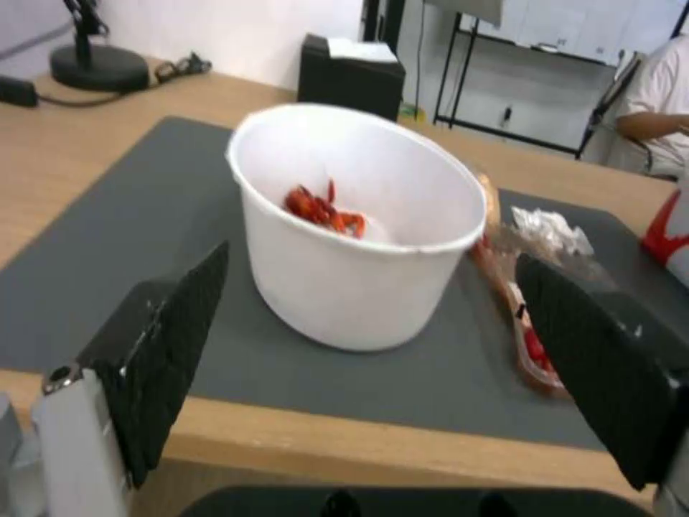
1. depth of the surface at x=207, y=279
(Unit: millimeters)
105 millimeters
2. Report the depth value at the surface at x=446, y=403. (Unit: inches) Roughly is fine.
11 inches
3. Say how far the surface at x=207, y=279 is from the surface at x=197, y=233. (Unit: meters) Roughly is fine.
0.28 meters
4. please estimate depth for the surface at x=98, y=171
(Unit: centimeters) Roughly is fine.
41 centimeters
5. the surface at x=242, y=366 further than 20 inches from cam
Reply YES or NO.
NO
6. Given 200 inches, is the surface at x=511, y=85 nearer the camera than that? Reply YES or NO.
YES
